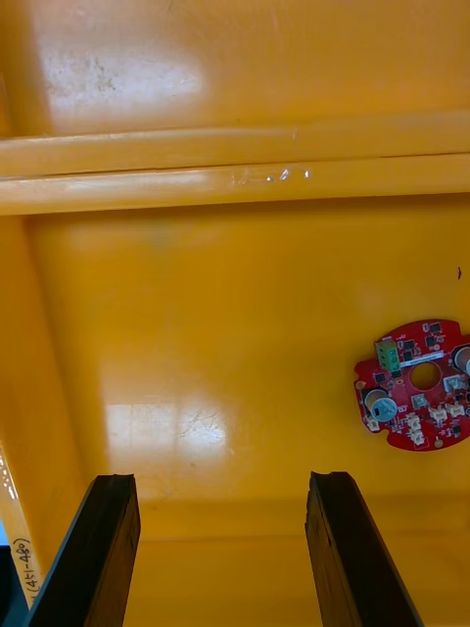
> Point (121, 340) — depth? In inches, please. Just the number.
10.0
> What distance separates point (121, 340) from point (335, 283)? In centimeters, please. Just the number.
14.3
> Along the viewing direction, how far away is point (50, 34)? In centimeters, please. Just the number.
19.7
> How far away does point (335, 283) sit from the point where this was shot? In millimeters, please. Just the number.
239
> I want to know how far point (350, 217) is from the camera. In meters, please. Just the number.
0.226
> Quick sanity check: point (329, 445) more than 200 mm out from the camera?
yes
